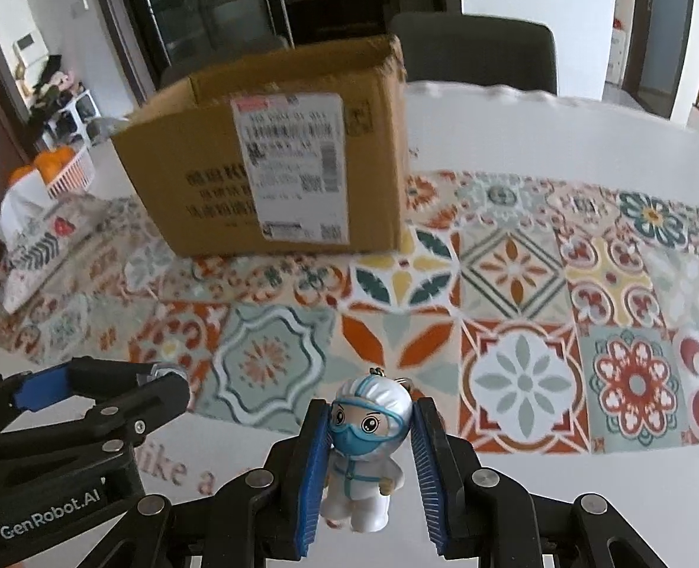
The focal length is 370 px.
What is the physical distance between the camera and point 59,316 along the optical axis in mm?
347

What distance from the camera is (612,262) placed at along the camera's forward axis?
0.873 feet

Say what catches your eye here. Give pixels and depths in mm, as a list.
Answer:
- colourful tile-pattern runner (543, 323): 241 mm
- open cardboard box (277, 157): 246 mm
- small white figurine keychain (366, 453): 102 mm

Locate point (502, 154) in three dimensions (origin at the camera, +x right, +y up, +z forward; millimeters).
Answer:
(180, 158, 392)

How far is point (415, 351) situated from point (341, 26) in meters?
3.329

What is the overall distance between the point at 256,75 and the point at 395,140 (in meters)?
0.206

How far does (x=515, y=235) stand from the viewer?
11.89 inches

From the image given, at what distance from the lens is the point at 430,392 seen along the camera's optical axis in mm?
224

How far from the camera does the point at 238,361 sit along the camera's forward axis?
10.43 inches

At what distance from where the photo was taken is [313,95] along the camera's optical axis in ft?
0.673

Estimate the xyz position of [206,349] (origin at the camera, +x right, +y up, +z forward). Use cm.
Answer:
(-11.7, -5.1, 27.7)

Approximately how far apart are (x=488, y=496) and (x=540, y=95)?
0.651 metres

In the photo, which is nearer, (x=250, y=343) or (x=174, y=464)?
(x=174, y=464)

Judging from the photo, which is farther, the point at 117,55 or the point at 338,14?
the point at 338,14

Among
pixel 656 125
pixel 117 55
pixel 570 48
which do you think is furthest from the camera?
pixel 117 55

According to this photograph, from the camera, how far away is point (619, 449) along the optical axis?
169mm

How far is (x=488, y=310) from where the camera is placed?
25.8cm

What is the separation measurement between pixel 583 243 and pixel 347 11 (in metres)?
3.228
